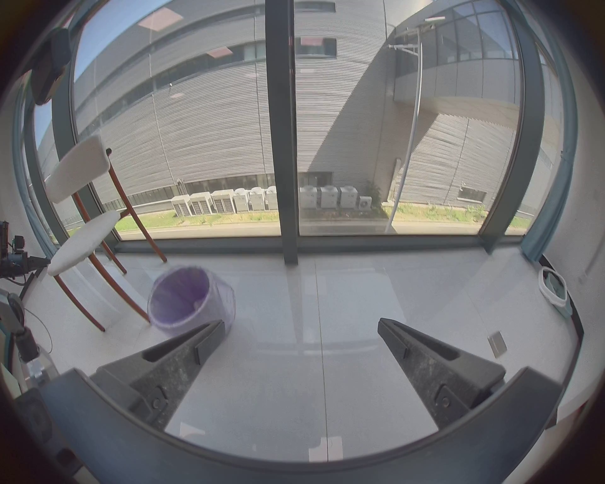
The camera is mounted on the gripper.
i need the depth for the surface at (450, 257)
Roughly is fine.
Estimated at 31 in.
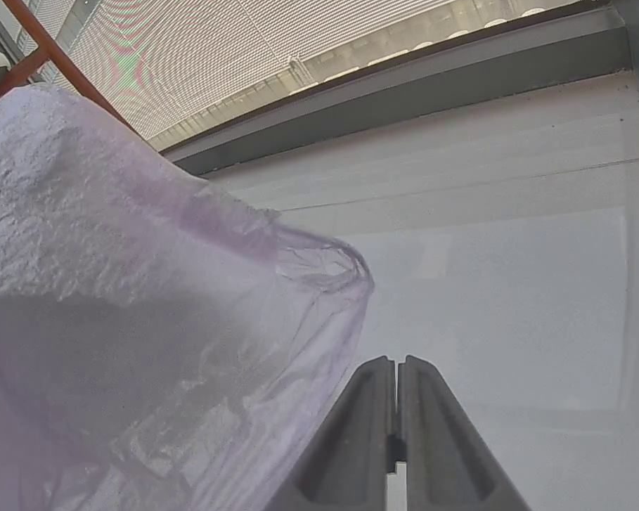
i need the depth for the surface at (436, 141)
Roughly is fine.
Estimated at 15 in.
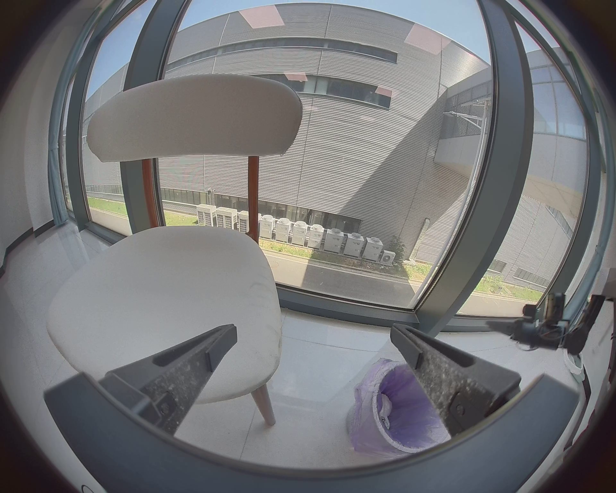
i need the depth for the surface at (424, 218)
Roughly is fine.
Estimated at 22 in.
